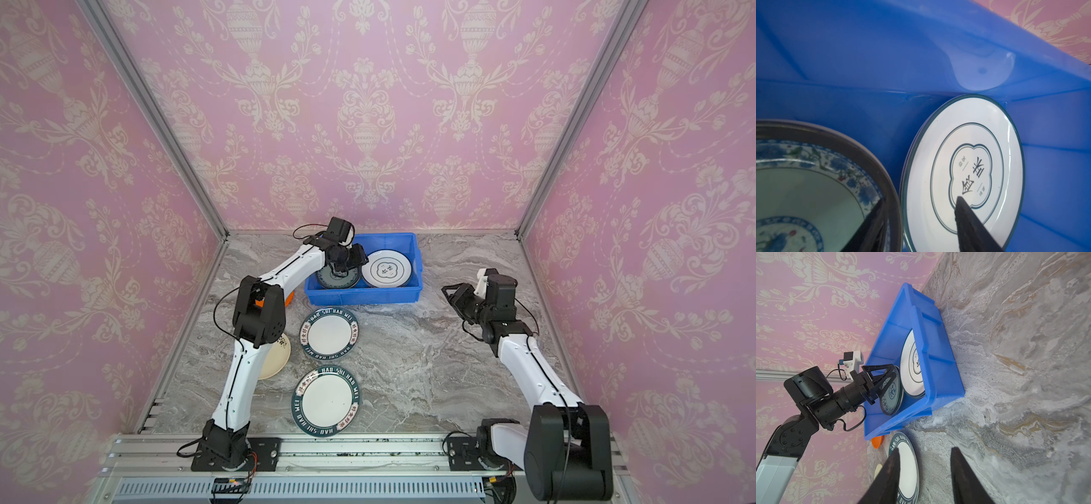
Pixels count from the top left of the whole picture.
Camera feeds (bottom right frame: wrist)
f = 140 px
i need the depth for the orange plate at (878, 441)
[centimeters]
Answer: 58.4 centimeters
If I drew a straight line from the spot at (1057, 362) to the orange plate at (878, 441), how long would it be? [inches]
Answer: 23.7 inches
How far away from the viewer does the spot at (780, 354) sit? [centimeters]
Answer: 60.6 centimeters
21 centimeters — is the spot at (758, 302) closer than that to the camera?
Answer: no
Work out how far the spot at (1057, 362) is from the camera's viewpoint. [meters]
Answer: 0.162 meters
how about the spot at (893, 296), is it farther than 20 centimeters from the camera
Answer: yes
